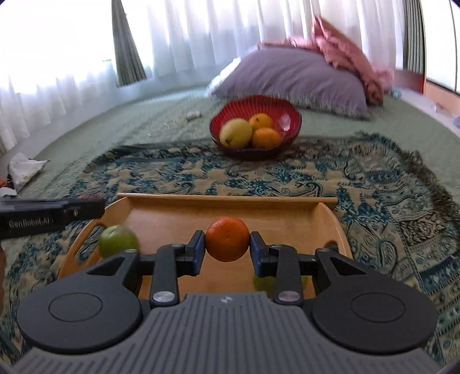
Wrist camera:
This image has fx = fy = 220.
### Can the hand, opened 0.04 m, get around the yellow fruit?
no

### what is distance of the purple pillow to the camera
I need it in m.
0.723 m

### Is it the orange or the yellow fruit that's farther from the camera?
the yellow fruit

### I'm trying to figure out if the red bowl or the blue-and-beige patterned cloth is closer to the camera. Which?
the blue-and-beige patterned cloth

